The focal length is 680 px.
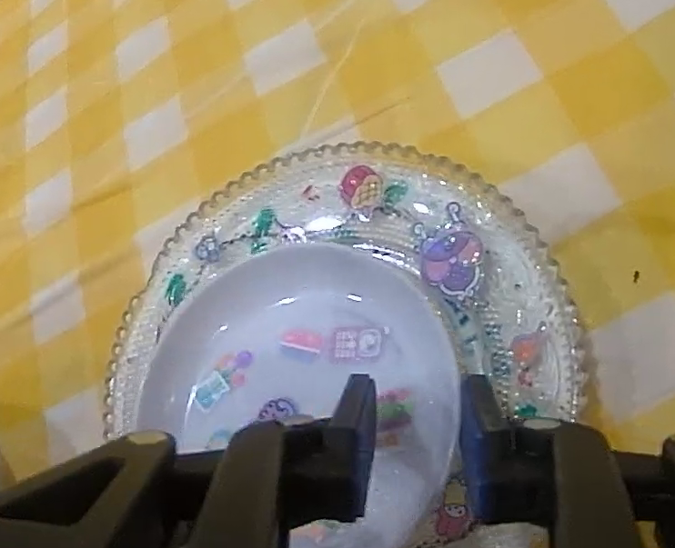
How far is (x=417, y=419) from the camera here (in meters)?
0.15

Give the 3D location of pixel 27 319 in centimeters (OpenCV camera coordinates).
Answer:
(-13.5, 2.1, 27.4)

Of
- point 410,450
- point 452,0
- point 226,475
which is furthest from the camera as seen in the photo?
point 452,0

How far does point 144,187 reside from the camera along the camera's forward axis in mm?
269

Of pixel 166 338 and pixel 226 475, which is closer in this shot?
pixel 226 475

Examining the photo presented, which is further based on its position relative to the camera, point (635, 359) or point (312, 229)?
point (312, 229)

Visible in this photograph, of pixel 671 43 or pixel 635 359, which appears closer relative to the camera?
pixel 635 359

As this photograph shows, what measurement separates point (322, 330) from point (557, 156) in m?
0.09

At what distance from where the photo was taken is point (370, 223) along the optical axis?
203 millimetres

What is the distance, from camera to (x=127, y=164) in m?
0.28

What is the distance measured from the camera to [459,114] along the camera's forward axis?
22.0 centimetres

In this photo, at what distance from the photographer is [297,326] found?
179 mm

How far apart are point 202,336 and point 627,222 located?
125 mm

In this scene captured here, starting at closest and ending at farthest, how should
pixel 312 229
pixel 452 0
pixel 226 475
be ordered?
pixel 226 475
pixel 312 229
pixel 452 0

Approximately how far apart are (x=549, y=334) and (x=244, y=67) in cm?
17.0

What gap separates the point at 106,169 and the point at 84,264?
4.3 cm

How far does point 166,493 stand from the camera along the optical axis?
8.9cm

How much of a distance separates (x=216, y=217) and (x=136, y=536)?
163 mm

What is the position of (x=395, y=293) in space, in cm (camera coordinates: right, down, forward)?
(1.4, 0.5, 16.8)

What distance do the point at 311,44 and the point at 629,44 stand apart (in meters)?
0.12

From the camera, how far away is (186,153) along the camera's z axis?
0.27 m

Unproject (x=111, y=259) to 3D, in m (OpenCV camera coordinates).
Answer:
(-0.091, -0.005, 0.264)

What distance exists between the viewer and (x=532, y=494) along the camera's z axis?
0.09m
